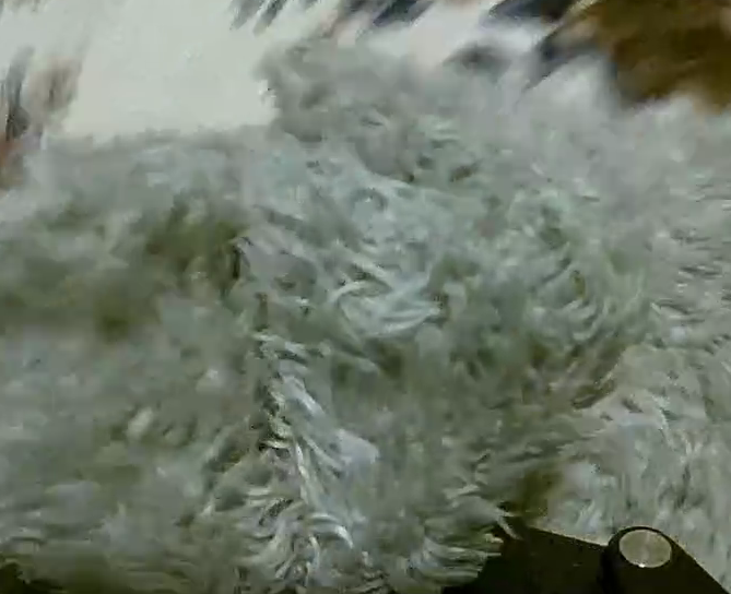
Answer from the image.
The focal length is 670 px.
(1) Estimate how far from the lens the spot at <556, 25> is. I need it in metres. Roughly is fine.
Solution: 0.36 m
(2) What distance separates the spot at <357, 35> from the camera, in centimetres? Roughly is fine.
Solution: 42 cm
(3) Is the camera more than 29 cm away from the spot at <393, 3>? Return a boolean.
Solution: True
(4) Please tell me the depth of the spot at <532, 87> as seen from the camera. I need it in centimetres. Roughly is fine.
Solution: 35 cm
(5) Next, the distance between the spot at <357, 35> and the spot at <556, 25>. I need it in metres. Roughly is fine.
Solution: 0.14 m
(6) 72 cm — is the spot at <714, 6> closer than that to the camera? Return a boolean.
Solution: True
